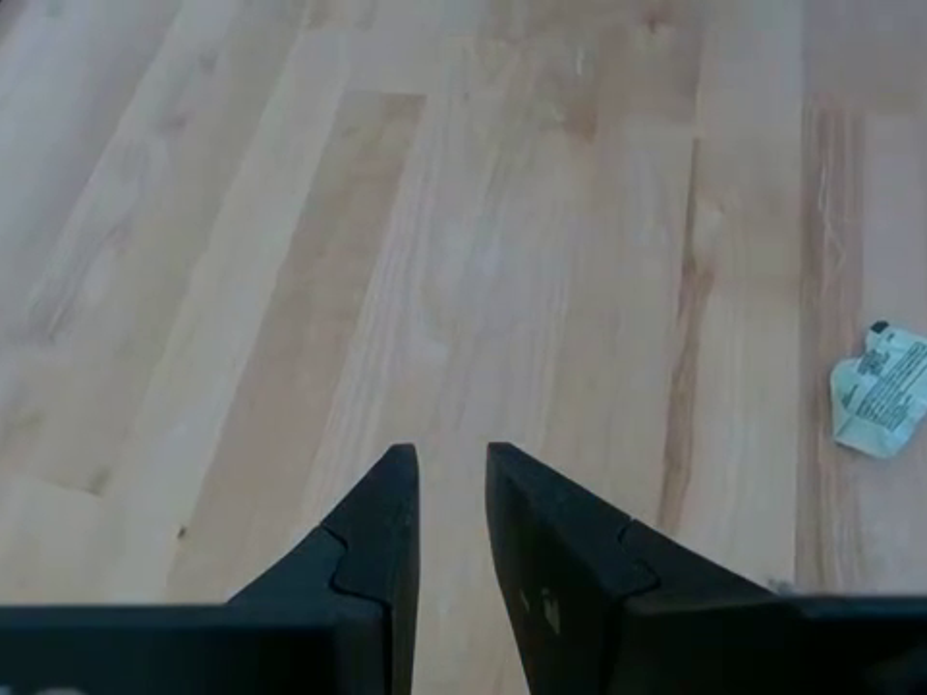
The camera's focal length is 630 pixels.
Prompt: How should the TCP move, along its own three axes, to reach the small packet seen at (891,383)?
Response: 0.179 m to the right / 0.034 m down / 0.119 m forward

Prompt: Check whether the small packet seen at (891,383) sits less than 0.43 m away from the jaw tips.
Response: yes

